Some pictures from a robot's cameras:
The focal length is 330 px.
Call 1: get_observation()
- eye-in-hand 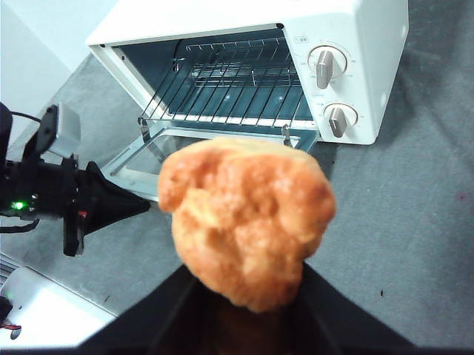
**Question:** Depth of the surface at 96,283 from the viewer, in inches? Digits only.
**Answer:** 18.8

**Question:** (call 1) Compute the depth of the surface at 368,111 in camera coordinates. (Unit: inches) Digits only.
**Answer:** 14.0

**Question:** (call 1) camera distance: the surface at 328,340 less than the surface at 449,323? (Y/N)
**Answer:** Y

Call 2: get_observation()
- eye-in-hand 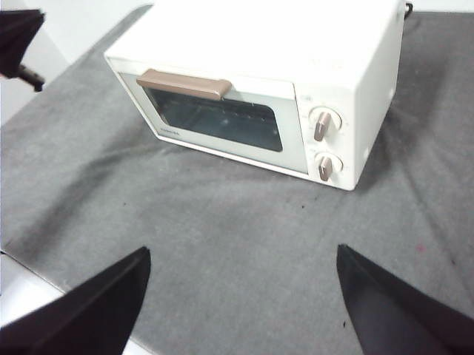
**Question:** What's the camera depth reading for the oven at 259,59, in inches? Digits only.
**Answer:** 14.9

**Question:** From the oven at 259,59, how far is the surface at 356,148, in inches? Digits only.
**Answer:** 6.0

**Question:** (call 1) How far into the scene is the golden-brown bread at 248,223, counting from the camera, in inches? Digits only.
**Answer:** 3.3

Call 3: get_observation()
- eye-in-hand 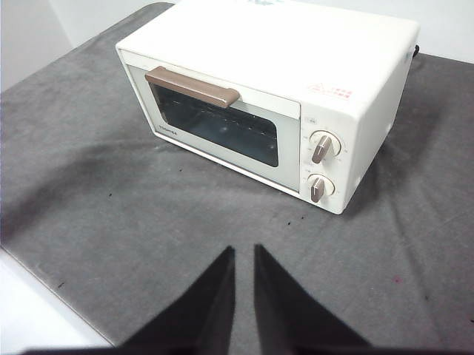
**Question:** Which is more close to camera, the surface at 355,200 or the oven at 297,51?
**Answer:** oven at 297,51

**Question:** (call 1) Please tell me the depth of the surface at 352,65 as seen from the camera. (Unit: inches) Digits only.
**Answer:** 12.1

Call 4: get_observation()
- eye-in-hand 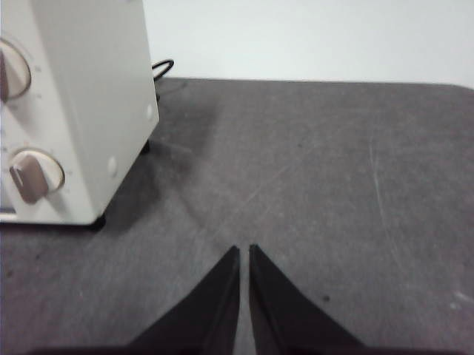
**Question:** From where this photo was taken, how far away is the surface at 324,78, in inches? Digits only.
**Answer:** 26.9

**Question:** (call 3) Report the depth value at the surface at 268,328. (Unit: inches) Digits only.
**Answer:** 3.6

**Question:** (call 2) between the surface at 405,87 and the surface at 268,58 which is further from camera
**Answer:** surface at 405,87

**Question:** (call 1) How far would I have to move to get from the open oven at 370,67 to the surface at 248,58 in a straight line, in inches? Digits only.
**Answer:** 11.5

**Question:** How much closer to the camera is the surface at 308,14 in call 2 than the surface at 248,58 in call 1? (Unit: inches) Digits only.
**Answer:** 6.7

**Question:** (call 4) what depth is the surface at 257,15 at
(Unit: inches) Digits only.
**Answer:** 24.5

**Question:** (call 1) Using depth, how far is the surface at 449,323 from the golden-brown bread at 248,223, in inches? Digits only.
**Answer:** 11.9

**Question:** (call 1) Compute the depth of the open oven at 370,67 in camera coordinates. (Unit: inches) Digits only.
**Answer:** 12.7

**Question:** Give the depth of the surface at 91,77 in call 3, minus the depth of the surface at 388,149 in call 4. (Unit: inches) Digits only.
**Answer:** 14.5

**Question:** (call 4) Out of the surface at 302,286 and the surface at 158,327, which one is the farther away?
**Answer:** surface at 302,286

